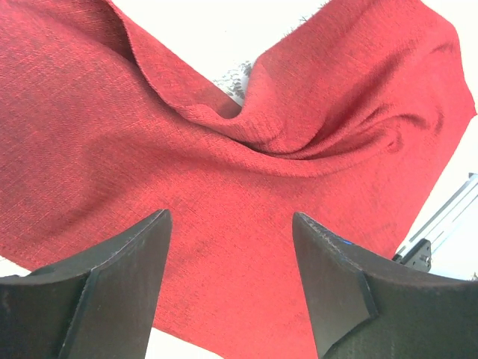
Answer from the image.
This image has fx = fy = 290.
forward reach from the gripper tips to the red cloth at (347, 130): 138 millimeters
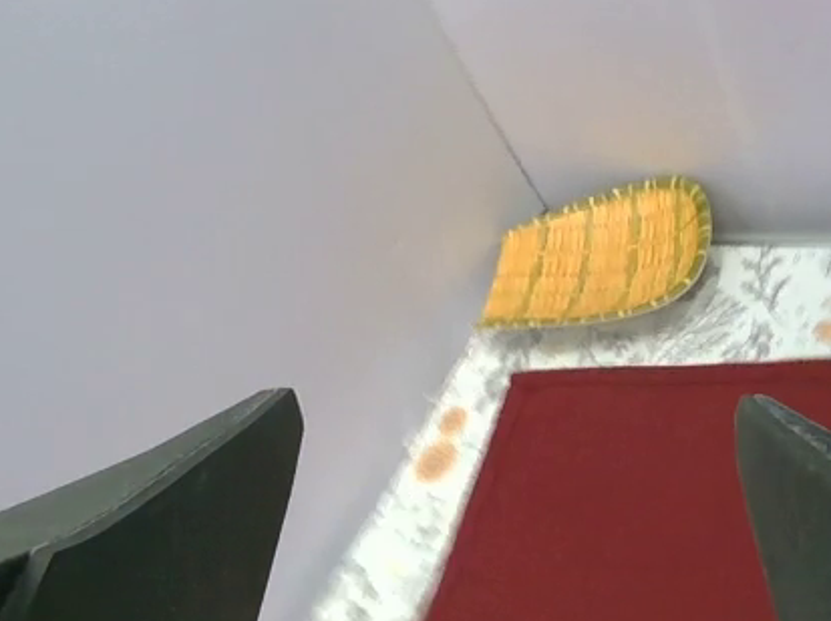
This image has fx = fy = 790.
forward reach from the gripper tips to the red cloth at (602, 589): 106 millimeters
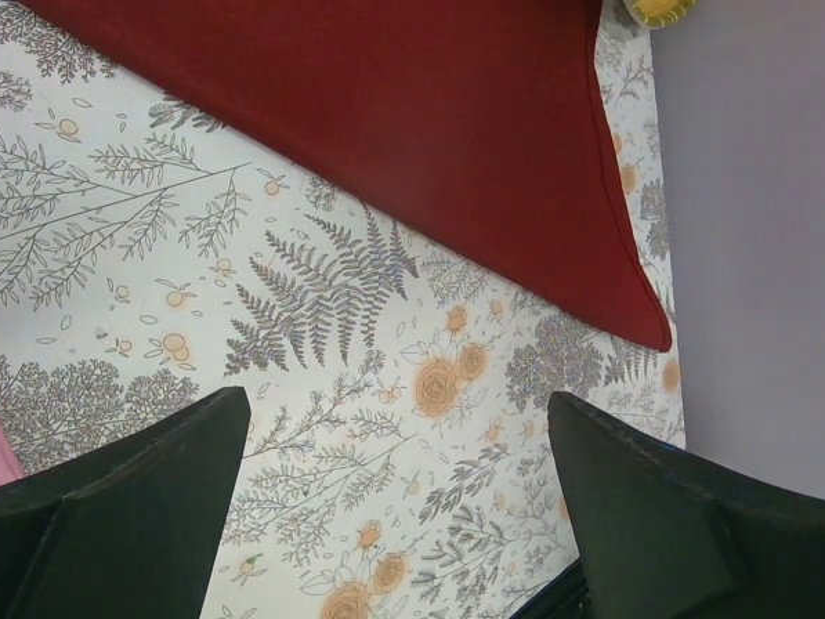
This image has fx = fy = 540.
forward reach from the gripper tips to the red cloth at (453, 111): 309 millimeters
